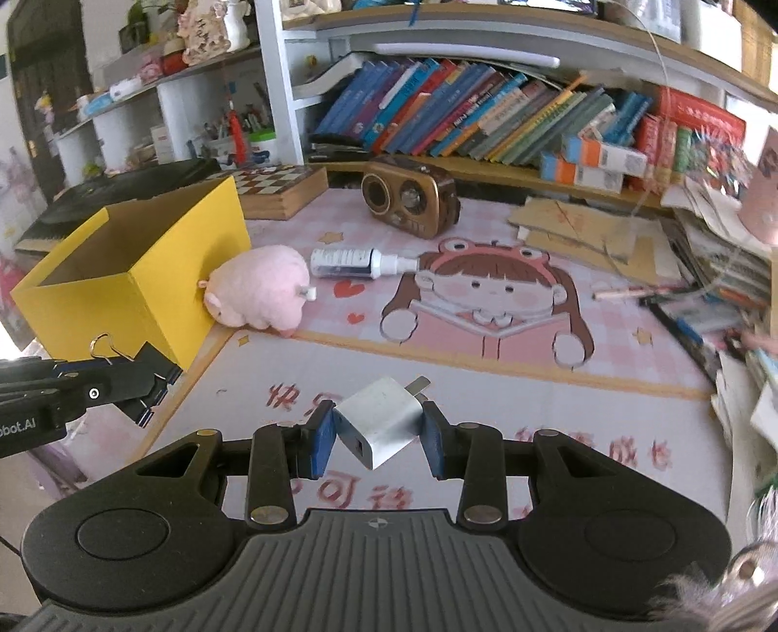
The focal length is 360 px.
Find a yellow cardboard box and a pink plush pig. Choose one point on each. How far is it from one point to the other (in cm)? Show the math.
Yellow cardboard box: pixel (125, 275), depth ≈ 23.0 cm
Pink plush pig: pixel (260, 288), depth ≈ 30.3 cm
Gap in the image plane ≈ 9.3 cm
Depth gap = 30.3 - 23.0 = 7.3 cm
Total distance = √(gap in the image plane² + depth gap²) = √(9.3² + 7.3²) = 11.8 cm
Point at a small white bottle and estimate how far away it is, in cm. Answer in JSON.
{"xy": [328, 262], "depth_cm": 38.3}
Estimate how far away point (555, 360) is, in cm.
28.7
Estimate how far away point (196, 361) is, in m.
0.32
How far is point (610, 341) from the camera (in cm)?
29.5
